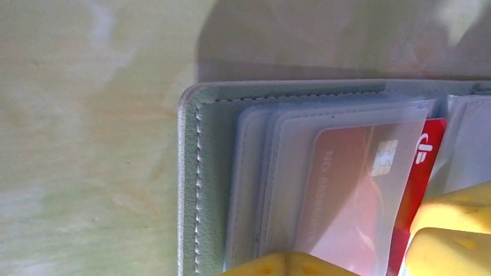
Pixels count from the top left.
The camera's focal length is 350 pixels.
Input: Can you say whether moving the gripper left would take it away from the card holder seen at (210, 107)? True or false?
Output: false
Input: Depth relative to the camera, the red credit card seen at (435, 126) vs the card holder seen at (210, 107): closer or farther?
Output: farther
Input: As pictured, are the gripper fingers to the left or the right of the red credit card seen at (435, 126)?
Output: left
